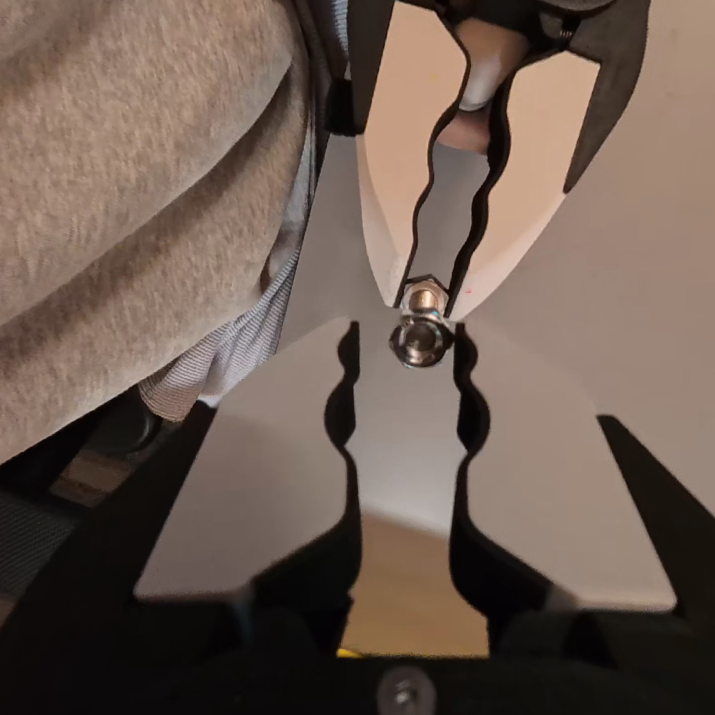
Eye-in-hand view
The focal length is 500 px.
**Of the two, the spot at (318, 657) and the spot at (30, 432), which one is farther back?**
the spot at (30, 432)

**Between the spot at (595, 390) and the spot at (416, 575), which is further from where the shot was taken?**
the spot at (416, 575)

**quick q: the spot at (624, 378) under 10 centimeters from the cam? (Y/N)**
N

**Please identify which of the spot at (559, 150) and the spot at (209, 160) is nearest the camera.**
the spot at (559, 150)

